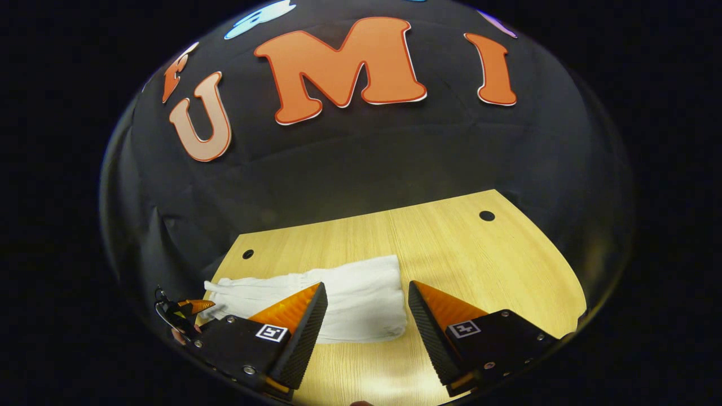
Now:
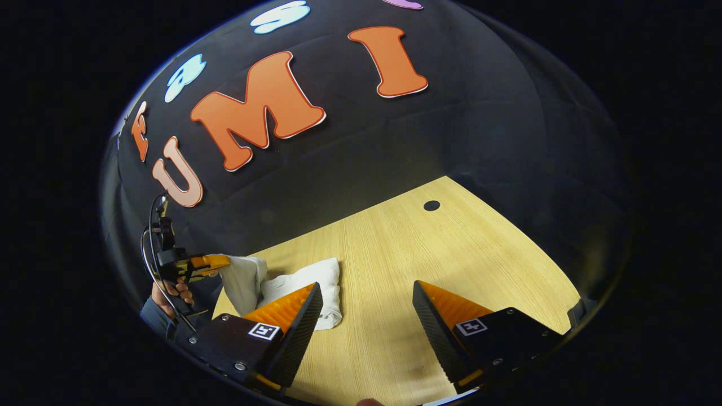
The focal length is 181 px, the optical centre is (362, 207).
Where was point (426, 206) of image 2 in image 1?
[482, 215]
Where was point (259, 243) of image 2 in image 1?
[276, 221]
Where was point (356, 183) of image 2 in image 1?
[422, 176]
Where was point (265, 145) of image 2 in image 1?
[343, 104]
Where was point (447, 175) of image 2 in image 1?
[495, 188]
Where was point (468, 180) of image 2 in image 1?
[513, 197]
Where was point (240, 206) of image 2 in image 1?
[273, 173]
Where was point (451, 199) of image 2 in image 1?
[503, 213]
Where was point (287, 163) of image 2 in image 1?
[361, 133]
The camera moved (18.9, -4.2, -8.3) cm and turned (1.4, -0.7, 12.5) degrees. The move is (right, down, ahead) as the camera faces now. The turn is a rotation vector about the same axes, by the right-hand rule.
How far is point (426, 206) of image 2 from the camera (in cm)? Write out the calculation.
Same point in image 1: (482, 215)
Lens distortion: too large to triangulate
Depth by eye ≈ 59.7 cm
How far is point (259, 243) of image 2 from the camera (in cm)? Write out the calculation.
Same point in image 1: (276, 221)
Lens distortion: too large to triangulate
Depth by eye ≈ 72.9 cm
